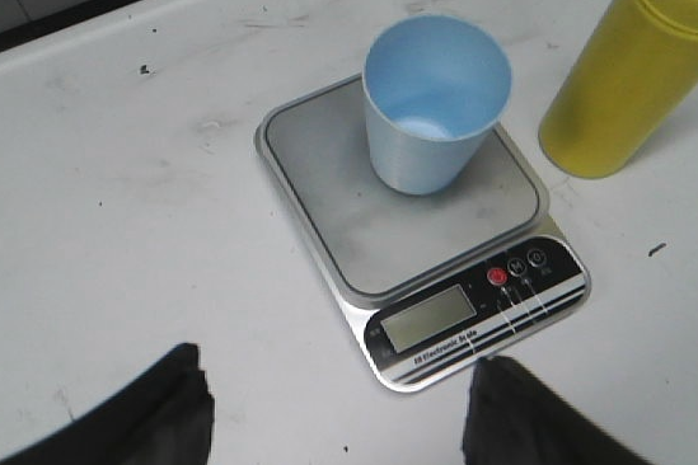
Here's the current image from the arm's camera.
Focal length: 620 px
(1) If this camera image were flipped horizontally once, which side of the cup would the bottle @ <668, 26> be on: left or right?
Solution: Left.
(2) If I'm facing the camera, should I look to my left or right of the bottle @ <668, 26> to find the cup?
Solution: Right.
